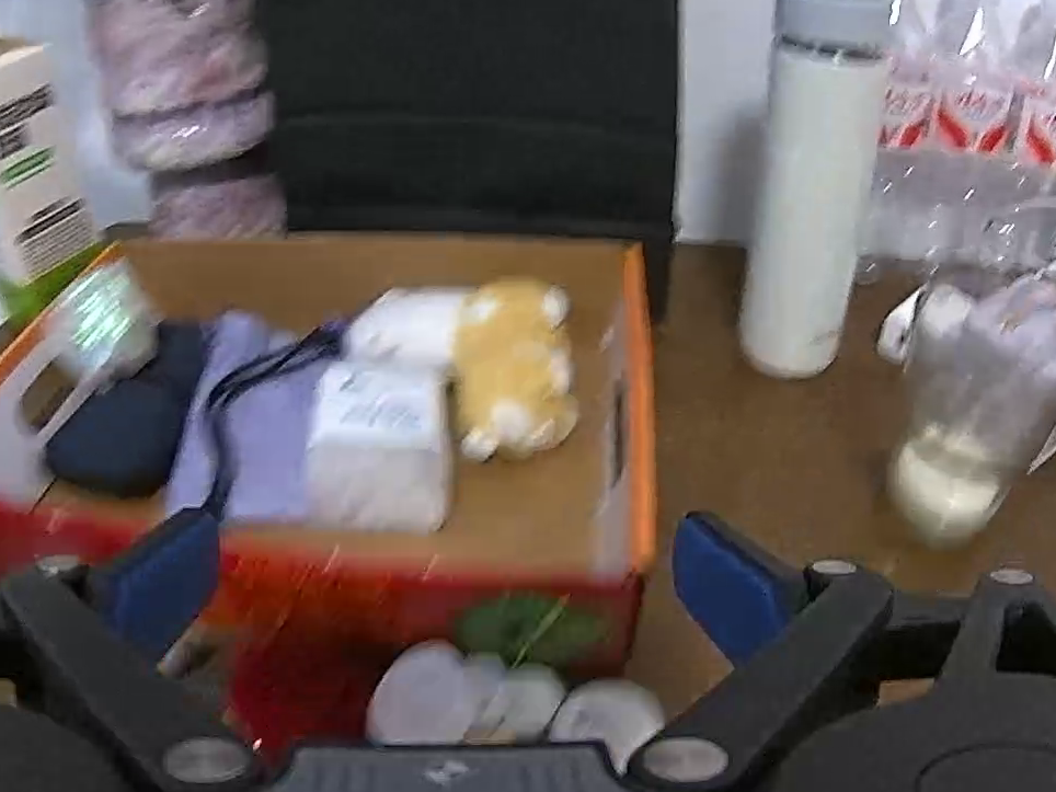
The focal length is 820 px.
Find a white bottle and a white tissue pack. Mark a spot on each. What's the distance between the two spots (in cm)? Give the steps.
White bottle: pixel (814, 163), depth ≈ 37.3 cm
White tissue pack: pixel (381, 443), depth ≈ 35.3 cm
Gap in the image plane ≈ 24.9 cm
Depth gap = 37.3 - 35.3 = 2.0 cm
Straight-line distance = √(gap in the image plane² + depth gap²) = √(24.9² + 2.0²) = 25.0 cm
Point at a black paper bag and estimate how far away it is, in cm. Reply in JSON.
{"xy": [469, 10], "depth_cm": 43.0}
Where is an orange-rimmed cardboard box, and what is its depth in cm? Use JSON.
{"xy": [633, 404], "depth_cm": 32.7}
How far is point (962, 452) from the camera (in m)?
0.307
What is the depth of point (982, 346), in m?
0.284
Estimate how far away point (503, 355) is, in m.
0.392
